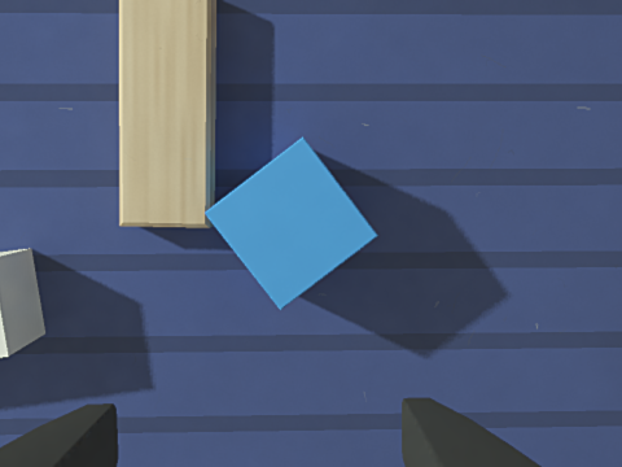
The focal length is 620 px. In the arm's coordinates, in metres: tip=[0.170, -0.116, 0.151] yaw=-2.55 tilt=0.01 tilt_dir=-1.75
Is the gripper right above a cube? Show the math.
Cube: pixel (290, 223)
Where the gripper would land: (272, 339)
Gap right in the picture ≈ 0.008 m
Gap up in the picture ≈ 0.045 m
Picture right, in the arm's axes = (cos(yaw), sin(yaw)) = (cos(-2.55), sin(-2.55)) = (-0.830, -0.558)
Picture up, in the arm's axes = (-sin(yaw), cos(yaw)) = (0.558, -0.830)
Move = gap right × picture right + gap up × picture up = 0.008 × (-0.830, -0.558) + 0.045 × (0.558, -0.830) = (0.018, -0.042) m
Goal = tip + move = (0.170, -0.116) + (0.018, -0.042) = (0.188, -0.158) m
Length of the move = √(0.018² + (-0.042)²) = 0.046 m
Lined up (within 0.02 m)? 0.046 ≥ 0.02, so no
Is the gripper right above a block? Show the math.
Block: pixel (167, 112)
Where the gripper would land: (272, 339)
Gap right in the picture ≈ -0.033 m
Gap up in the picture ≈ 0.082 m
Picture right, in the arm's axes = (cos(yaw), sin(yaw)) = (cos(-2.55), sin(-2.55)) = (-0.830, -0.558)
Picture up, in the arm's axes = (-sin(yaw), cos(yaw)) = (0.558, -0.830)
Move = gap right × picture right + gap up × picture up = -0.033 × (-0.830, -0.558) + 0.082 × (0.558, -0.830) = (0.073, -0.050) m
Goal = tip + move = (0.170, -0.116) + (0.073, -0.050) = (0.243, -0.166) m
Length of the move = √(0.073² + (-0.050)²) = 0.088 m
Lined up (within 0.02 m)? 0.088 ≥ 0.02, so no
